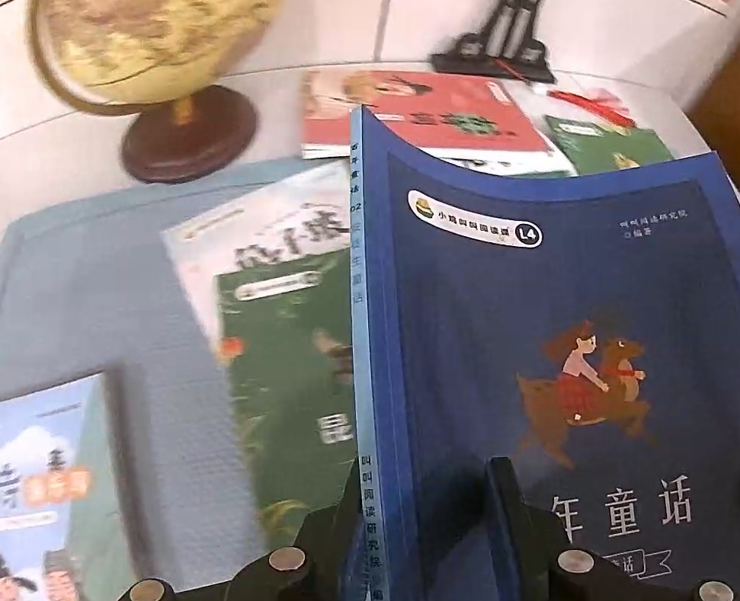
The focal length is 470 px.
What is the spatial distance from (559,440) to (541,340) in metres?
0.033

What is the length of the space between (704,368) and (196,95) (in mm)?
473

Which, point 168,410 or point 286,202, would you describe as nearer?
point 168,410

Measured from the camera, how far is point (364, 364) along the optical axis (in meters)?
0.108

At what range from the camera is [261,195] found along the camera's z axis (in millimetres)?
369

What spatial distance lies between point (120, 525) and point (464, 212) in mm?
248

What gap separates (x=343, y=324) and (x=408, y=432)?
20.7 cm

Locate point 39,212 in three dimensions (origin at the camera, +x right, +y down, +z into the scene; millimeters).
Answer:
(-316, -91, 359)

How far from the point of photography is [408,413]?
11.3cm

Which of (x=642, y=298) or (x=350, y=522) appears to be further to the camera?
(x=642, y=298)

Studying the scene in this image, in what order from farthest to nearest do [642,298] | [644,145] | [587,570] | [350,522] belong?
[644,145], [642,298], [350,522], [587,570]

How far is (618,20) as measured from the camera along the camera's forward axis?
467mm

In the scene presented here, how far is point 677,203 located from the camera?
0.151 m

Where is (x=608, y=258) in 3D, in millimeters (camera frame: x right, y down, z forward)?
(85, -17, 153)

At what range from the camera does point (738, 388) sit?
0.392 ft

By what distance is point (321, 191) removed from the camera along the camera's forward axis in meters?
0.376

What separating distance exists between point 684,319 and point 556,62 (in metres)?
0.526

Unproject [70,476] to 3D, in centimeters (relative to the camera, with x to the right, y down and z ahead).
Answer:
(-19.1, 10.1, 23.4)

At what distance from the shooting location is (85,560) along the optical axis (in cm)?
20.6

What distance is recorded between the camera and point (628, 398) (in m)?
0.132

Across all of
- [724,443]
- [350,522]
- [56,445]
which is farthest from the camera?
[56,445]

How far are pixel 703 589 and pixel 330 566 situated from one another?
0.067 meters

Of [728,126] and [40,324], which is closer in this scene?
[40,324]
